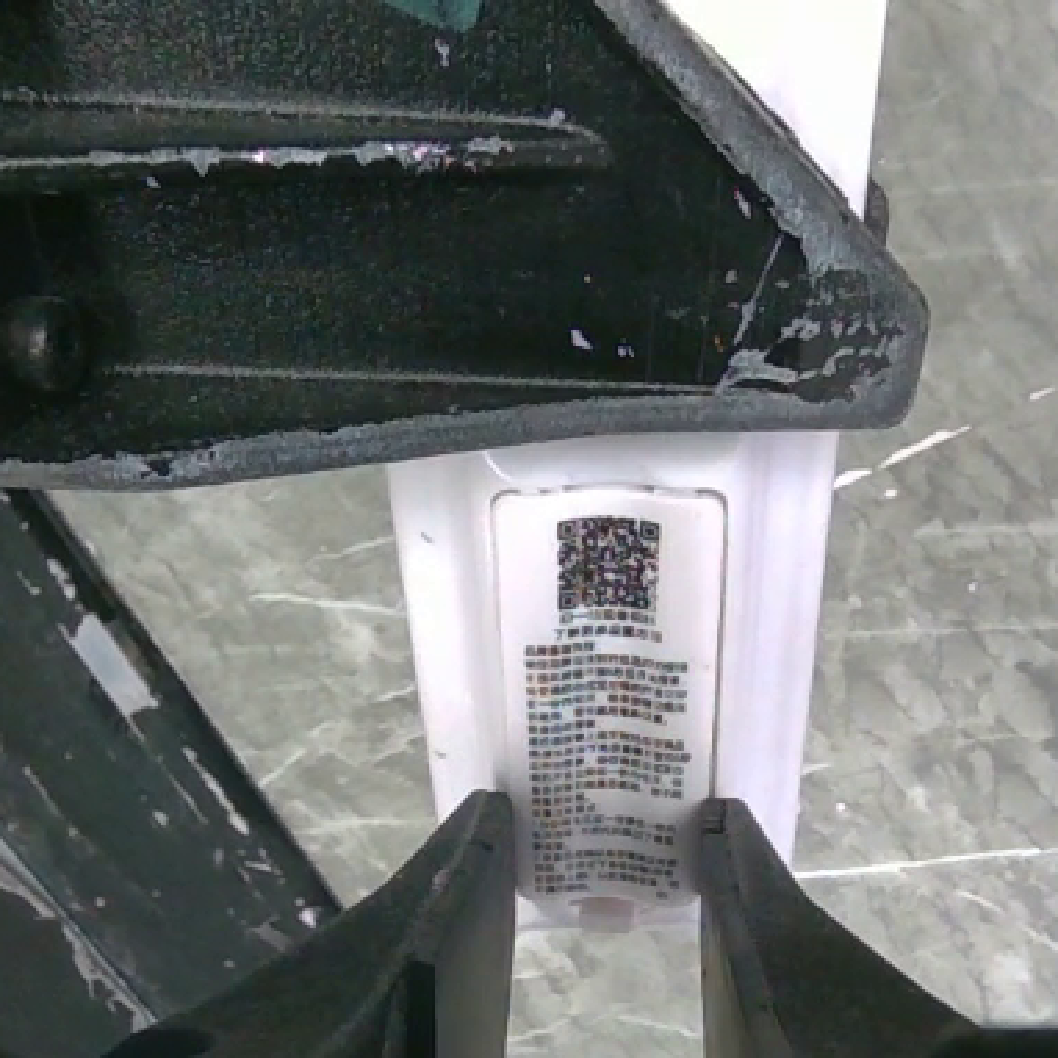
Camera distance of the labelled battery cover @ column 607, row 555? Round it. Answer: 5 in.
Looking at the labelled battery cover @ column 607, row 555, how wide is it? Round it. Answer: 1 in.
